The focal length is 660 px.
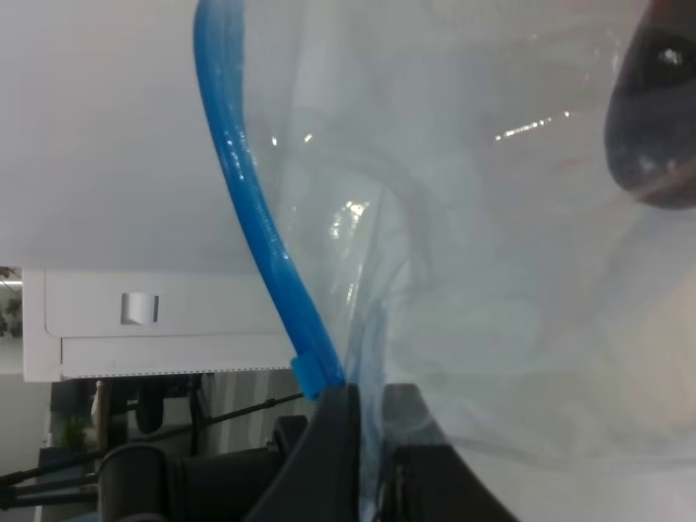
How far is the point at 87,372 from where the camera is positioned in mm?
1483

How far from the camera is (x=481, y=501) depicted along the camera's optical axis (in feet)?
0.268

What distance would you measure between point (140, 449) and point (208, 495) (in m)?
0.076

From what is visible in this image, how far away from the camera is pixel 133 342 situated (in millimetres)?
1472

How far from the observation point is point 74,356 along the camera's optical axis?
145.8cm

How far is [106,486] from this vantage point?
564 mm

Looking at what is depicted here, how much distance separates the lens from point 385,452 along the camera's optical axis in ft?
0.321

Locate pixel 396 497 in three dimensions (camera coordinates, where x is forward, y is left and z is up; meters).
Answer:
(0.090, -0.006, -0.032)

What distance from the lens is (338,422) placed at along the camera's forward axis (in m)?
0.099

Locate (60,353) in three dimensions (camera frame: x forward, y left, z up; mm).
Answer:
(1447, 627, -199)

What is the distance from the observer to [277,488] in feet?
0.270

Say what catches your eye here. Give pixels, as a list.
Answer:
- strip (256, 228)
